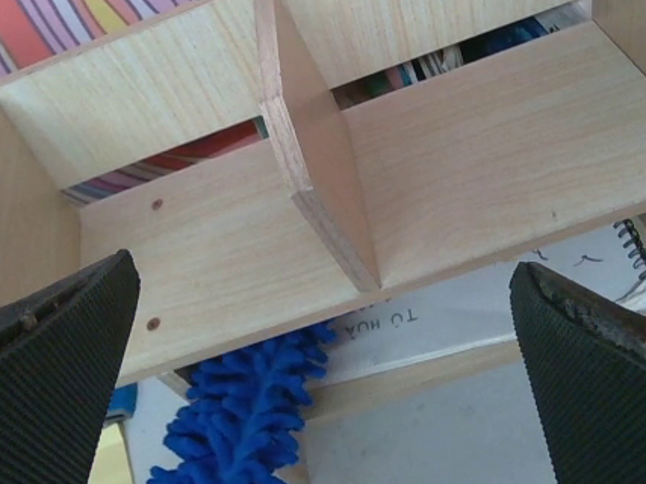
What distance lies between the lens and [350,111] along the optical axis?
0.400 metres

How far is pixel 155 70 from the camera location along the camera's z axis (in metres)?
0.343

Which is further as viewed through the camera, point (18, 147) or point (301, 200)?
point (18, 147)

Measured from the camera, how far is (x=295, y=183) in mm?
251

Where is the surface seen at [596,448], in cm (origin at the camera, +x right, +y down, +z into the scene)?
(4.7, 3.6, 10.5)

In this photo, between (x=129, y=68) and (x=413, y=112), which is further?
(x=413, y=112)

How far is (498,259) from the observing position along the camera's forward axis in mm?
311

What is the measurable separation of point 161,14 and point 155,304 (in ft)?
0.546

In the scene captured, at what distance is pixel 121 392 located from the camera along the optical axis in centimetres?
62.1

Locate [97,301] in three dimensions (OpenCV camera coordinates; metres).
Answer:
(-0.047, 0.012, 0.127)

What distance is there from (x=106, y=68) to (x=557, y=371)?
0.302 m

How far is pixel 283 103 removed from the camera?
253mm

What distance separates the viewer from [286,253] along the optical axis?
34.6 cm

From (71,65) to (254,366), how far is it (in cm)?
20.3

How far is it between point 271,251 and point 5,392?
0.258m

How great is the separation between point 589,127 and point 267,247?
0.196 meters

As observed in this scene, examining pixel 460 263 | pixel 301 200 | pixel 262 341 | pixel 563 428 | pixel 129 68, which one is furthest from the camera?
pixel 262 341

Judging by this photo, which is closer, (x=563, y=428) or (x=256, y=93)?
(x=563, y=428)

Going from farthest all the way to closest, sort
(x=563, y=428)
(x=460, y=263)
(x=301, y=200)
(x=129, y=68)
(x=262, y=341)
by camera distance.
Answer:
1. (x=262, y=341)
2. (x=129, y=68)
3. (x=460, y=263)
4. (x=301, y=200)
5. (x=563, y=428)

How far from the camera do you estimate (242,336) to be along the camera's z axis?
0.325 meters

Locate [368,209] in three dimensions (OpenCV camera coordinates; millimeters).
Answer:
(26, -19, 347)

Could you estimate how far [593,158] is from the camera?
31.8 centimetres

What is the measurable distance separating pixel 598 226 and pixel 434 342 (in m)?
0.145
